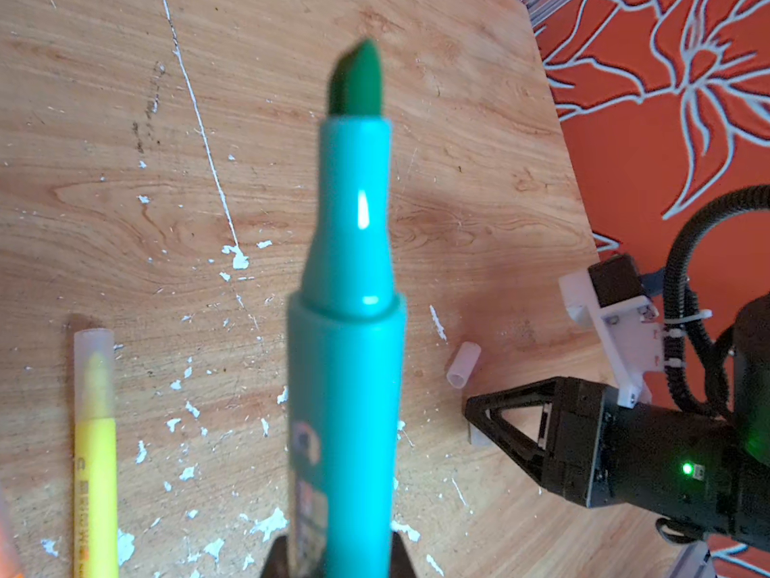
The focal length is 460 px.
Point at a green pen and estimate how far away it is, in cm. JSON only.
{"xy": [345, 304], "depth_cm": 5.5}
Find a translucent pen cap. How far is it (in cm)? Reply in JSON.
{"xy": [93, 343], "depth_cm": 19.4}
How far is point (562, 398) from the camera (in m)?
0.293
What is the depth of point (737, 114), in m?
0.562
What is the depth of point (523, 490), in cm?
37.6
